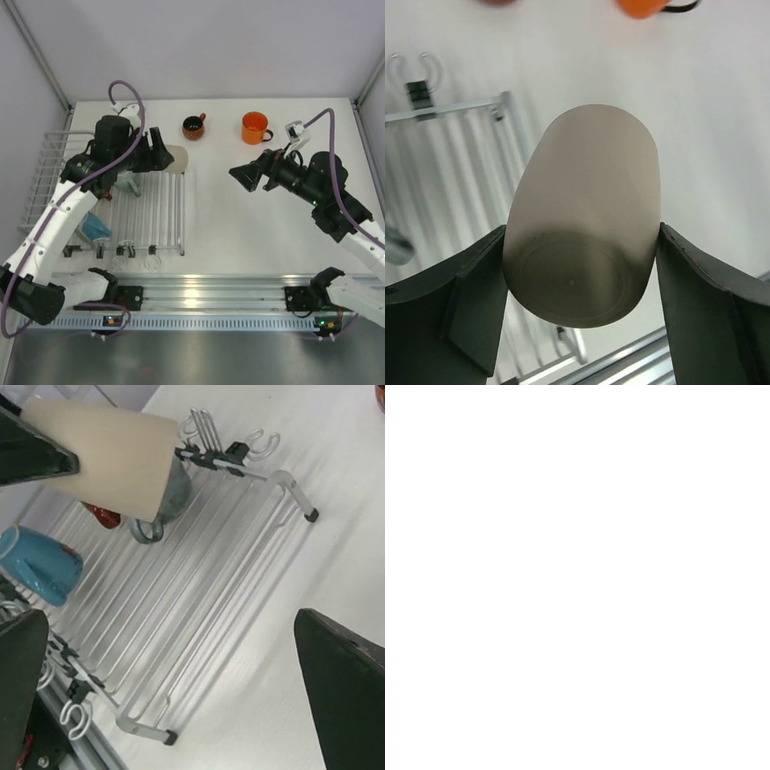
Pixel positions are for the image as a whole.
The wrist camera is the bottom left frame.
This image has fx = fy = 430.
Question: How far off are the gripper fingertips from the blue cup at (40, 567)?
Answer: 44.8 cm

